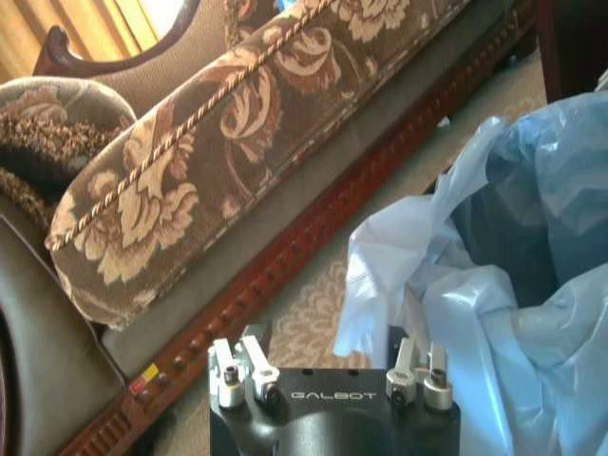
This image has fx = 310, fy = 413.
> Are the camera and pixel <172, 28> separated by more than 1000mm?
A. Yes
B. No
A
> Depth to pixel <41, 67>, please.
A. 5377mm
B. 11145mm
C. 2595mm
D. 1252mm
D
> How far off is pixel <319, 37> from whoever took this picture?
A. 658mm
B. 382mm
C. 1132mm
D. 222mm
A
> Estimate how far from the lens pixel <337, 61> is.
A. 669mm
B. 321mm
A
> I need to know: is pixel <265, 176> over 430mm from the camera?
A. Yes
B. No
A
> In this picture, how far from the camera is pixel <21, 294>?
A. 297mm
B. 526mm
B
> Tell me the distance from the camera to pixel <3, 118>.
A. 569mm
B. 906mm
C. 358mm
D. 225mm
A
